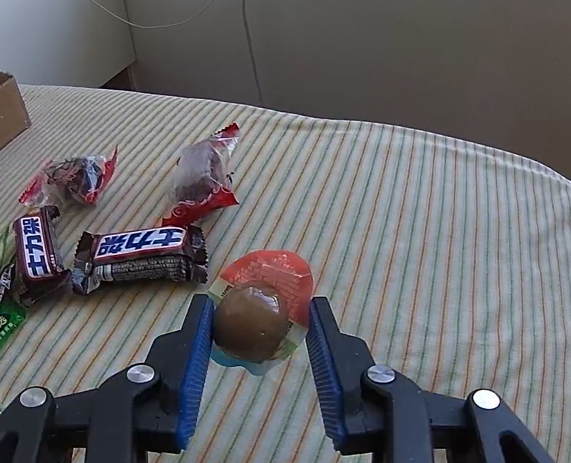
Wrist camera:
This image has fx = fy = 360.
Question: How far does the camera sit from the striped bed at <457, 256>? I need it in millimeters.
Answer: 211 millimeters

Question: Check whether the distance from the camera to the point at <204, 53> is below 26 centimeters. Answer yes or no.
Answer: no

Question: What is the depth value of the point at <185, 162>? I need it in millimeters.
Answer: 217 millimeters

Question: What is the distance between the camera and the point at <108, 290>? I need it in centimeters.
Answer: 19.3 centimeters

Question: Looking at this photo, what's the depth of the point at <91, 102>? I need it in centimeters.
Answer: 33.4 centimeters

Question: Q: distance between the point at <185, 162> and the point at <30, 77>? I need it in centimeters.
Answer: 48.5 centimeters

